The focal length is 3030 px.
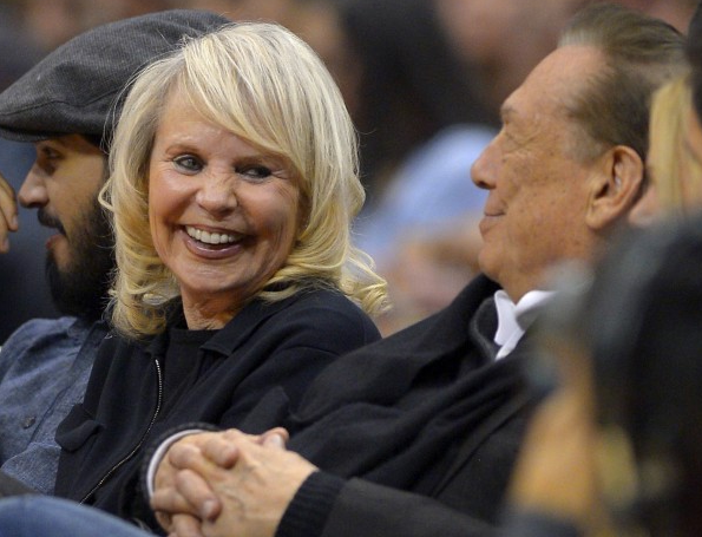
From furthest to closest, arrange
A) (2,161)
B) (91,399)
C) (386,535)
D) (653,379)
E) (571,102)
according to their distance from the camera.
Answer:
(2,161) > (91,399) > (571,102) > (386,535) > (653,379)

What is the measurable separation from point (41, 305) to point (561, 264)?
4064mm

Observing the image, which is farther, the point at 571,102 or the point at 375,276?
the point at 375,276

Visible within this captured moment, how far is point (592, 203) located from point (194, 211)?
3.49 ft

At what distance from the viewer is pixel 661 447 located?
7.80 ft

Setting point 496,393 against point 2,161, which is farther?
point 2,161

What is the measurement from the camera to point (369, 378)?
4821 mm

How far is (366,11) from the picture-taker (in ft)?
28.3

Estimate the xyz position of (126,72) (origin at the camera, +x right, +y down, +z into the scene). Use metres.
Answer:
(-0.45, -0.39, 6.08)

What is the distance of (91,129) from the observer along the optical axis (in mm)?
6030

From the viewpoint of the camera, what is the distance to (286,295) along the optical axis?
18.0 ft

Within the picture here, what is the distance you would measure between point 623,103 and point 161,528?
1.00 meters

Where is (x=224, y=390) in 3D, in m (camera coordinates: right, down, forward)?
(-0.21, 0.21, 5.15)

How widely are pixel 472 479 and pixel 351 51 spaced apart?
4.27m

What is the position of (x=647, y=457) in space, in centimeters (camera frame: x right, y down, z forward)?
(23, 15, 239)

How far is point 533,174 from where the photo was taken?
481 centimetres

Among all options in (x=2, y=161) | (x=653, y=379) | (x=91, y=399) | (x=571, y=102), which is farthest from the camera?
(x=2, y=161)

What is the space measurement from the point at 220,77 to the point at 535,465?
2.89 meters

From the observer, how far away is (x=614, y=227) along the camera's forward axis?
4.63 meters

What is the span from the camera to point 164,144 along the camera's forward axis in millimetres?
5561

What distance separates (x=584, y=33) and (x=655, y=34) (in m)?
0.18

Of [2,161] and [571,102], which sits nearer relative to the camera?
[571,102]

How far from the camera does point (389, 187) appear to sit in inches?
318
